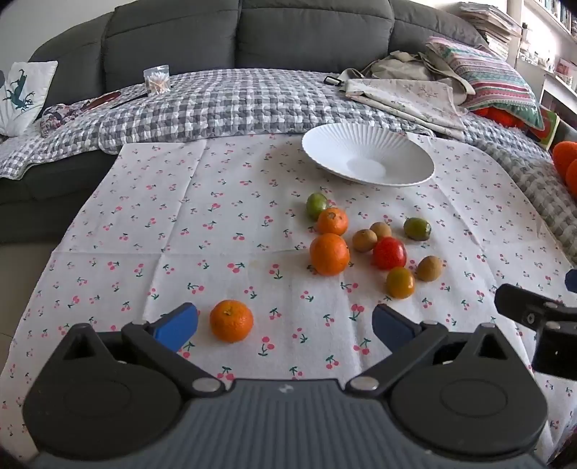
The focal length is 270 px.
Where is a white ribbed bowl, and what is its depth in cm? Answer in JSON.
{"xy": [367, 159], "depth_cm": 42.9}
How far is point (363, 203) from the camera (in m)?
0.35
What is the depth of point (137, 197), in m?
0.35
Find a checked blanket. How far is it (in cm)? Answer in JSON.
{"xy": [233, 104], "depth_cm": 48.2}
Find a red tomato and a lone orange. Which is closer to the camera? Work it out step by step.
Red tomato: pixel (388, 253), depth: about 25.3 cm
Lone orange: pixel (230, 320), depth: about 20.2 cm
Comparison: 20.2 < 25.3
Closer: lone orange
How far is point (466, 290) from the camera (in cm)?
24.4
